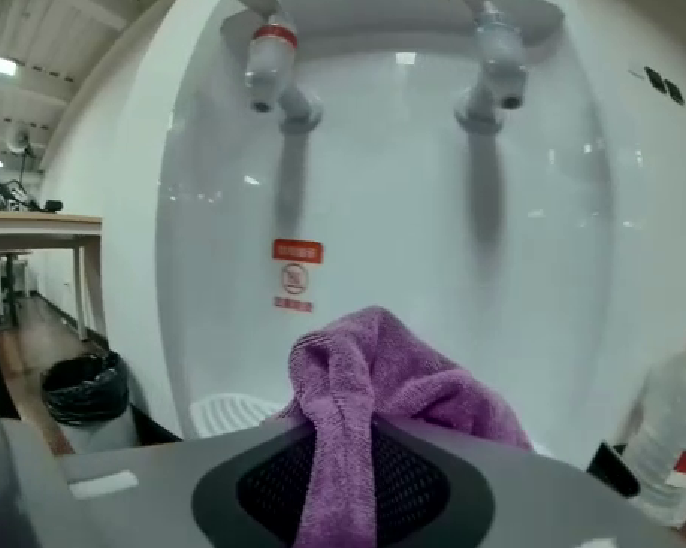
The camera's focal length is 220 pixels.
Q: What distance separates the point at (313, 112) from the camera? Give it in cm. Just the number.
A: 11.5
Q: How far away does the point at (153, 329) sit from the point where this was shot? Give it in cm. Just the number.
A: 40.2
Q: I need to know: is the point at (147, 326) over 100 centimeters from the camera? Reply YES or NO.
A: NO
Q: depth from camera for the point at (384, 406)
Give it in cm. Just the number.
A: 8.9
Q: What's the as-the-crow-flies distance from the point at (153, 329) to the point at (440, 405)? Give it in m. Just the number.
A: 0.563
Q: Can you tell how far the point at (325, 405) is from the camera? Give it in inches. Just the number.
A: 3.3
